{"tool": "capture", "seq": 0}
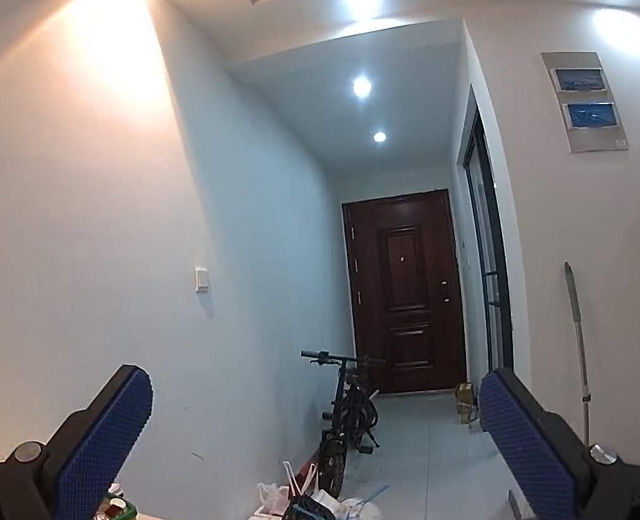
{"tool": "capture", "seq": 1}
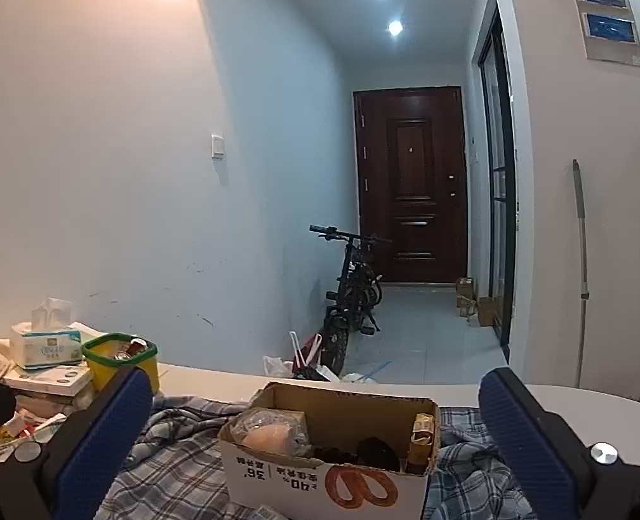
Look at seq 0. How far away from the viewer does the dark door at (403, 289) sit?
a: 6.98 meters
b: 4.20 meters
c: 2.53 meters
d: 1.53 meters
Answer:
b
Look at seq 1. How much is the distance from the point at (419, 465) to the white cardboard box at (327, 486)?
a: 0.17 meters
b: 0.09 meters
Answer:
b
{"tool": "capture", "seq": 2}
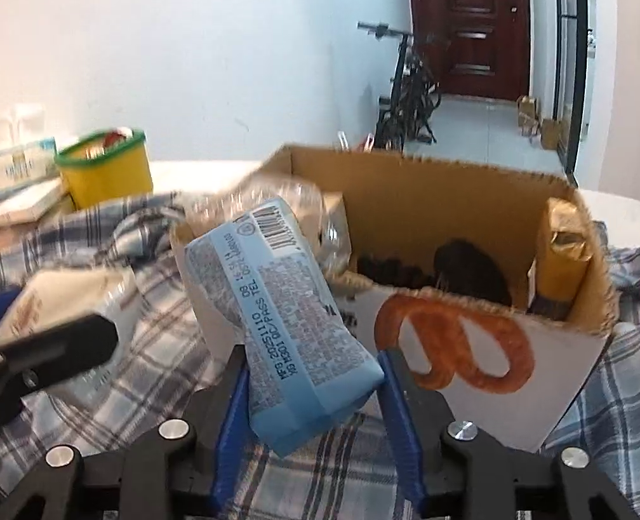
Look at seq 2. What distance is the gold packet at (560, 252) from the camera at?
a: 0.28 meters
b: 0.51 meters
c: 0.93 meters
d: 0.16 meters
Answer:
d
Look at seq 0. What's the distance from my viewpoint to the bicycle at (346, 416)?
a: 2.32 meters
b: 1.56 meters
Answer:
a
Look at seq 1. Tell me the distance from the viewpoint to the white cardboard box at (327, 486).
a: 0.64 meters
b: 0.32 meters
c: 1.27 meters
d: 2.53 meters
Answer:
b
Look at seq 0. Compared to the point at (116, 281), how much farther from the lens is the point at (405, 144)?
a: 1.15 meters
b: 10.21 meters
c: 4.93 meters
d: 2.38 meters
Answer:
d
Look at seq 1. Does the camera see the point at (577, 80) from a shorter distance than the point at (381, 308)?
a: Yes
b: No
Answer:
a
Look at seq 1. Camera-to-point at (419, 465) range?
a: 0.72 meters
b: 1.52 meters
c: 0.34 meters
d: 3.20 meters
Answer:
c
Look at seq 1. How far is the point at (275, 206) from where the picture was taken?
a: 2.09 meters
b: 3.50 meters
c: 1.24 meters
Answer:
a
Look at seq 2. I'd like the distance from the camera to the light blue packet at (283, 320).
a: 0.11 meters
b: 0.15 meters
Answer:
a
